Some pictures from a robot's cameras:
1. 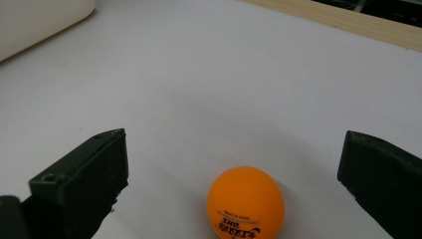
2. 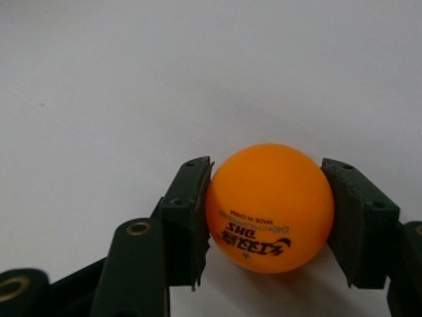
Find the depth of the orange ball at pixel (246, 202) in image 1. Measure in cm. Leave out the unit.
9.8
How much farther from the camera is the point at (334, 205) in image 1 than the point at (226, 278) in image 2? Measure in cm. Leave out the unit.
2.3
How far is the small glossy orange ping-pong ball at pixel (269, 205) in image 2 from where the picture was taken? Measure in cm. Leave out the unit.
6.4
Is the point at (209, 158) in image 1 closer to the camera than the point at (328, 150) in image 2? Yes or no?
no
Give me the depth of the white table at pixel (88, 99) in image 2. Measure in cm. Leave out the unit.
15.7
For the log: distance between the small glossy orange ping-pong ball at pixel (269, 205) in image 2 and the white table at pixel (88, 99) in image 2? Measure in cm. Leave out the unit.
12.8
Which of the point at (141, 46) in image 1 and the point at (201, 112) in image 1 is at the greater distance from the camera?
point at (141, 46) in image 1
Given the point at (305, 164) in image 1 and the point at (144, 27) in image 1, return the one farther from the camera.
point at (144, 27) in image 1
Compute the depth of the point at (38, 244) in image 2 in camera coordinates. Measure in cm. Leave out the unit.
12.1
